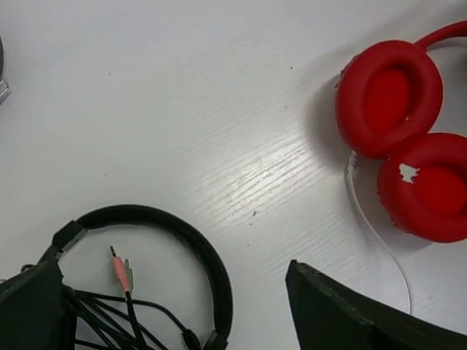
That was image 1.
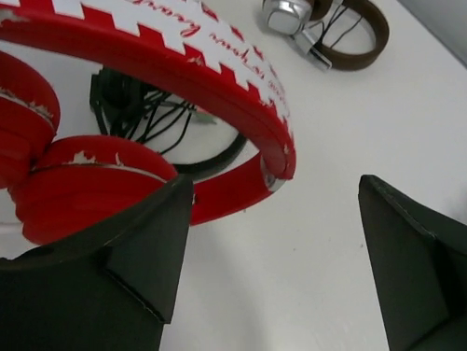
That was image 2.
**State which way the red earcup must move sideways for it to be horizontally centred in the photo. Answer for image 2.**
Right.

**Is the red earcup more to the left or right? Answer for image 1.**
Right.

